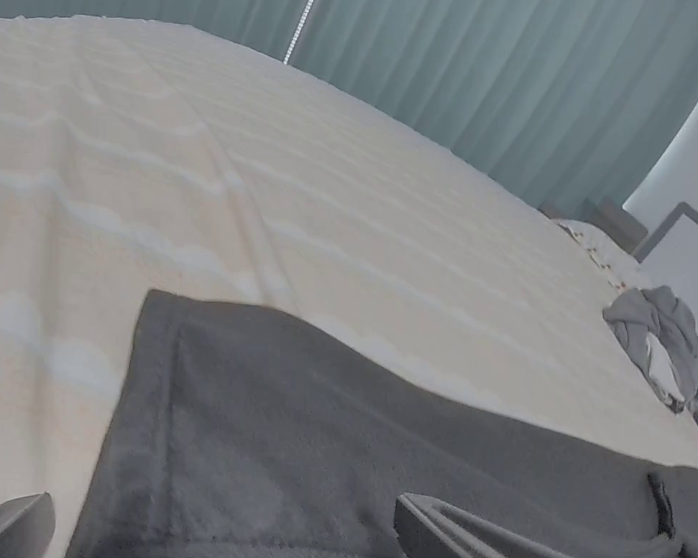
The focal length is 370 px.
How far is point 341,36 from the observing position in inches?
54.69

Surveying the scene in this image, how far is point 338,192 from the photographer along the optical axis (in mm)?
337

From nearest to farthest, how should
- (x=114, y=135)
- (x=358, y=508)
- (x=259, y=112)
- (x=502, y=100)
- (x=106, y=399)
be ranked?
(x=106, y=399) < (x=358, y=508) < (x=114, y=135) < (x=259, y=112) < (x=502, y=100)

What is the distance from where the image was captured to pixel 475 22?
1.37 m

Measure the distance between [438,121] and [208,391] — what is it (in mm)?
1697

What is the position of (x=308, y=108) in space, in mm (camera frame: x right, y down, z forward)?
(-55, -282, 599)

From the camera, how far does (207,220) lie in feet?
0.62

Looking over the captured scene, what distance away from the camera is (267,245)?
0.643 feet

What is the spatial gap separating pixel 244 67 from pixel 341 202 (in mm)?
558

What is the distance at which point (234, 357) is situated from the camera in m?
0.13

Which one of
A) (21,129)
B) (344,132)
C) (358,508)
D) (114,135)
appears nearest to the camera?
(358,508)

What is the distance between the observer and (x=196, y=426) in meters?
0.10

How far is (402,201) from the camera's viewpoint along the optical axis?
423 mm

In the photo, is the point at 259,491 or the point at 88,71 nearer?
the point at 259,491

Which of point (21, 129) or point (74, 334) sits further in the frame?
point (21, 129)

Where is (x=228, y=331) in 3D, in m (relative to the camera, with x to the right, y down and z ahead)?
(-0.044, 0.019, 0.133)

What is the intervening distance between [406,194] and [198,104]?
0.842ft

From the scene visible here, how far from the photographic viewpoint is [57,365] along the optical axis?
0.09 metres

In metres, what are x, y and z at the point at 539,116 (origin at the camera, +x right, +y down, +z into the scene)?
(0.858, -0.697, 1.587)

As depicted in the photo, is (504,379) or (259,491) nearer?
(259,491)

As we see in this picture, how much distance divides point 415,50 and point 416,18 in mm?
128

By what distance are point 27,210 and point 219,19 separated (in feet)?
5.27

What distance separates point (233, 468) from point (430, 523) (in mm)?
57
